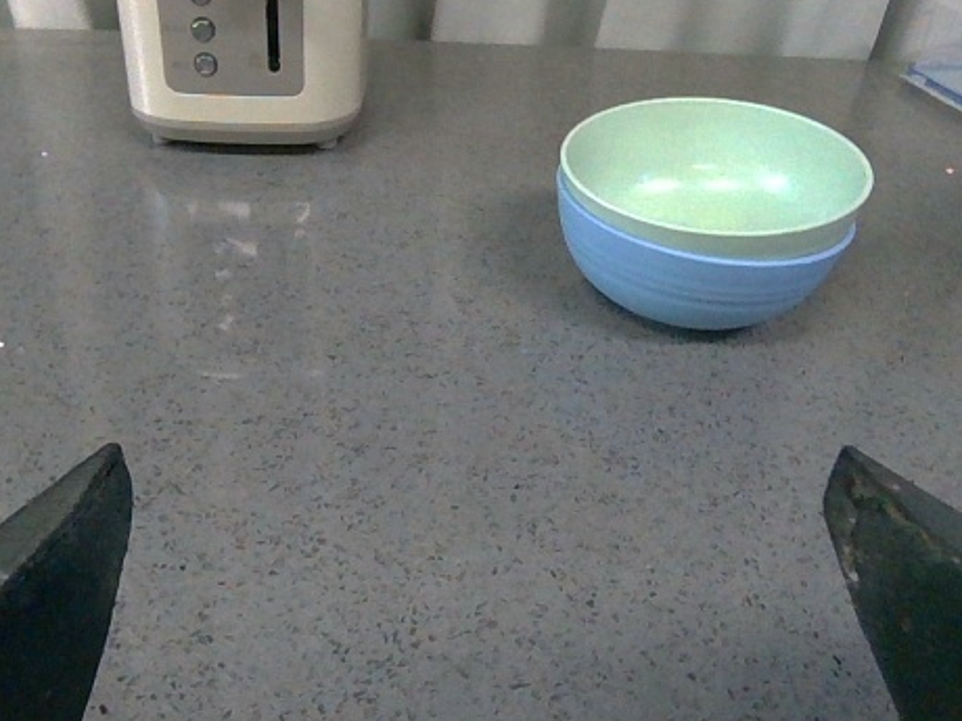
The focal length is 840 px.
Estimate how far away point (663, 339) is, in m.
0.38
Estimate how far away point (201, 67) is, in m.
0.50
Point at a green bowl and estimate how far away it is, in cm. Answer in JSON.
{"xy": [701, 174], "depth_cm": 44.4}
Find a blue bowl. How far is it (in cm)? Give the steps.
Position in the image: (659, 283)
Edge pixels: (564, 239), (818, 284)
Size in the image = sqrt((818 - 564)**2 + (284 - 239)**2) = 258 px
True size ~ 11.0 cm
Distance = focal length * true size / size in the image = 840 * 11.0 / 258 = 35.8 cm
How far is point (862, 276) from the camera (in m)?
0.44
